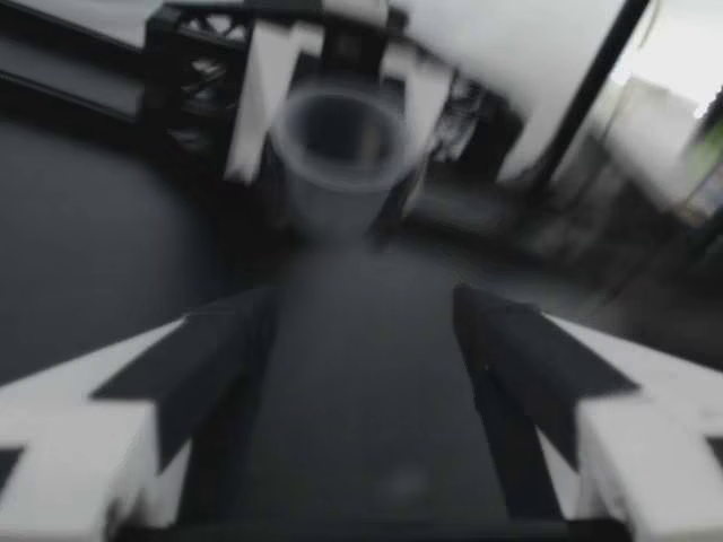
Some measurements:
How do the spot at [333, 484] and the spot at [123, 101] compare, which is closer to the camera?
The spot at [333, 484]
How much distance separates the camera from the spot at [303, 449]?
14.7 in
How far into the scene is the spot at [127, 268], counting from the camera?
17.8 in
